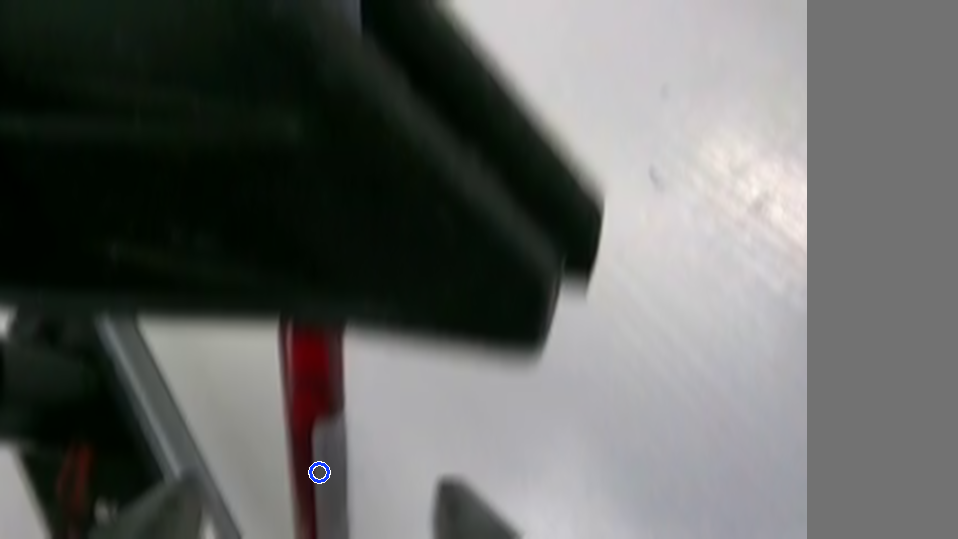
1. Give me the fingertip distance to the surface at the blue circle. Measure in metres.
0.013 meters.
